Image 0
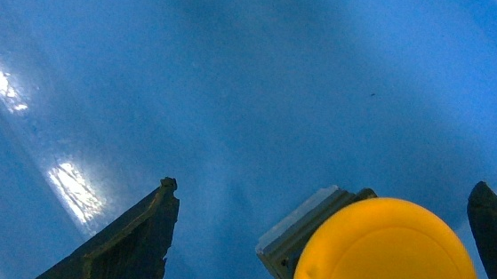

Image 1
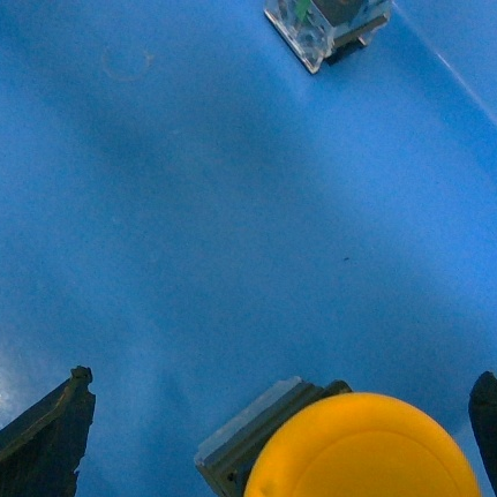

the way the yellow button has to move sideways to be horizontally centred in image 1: left.
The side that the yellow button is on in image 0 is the right.
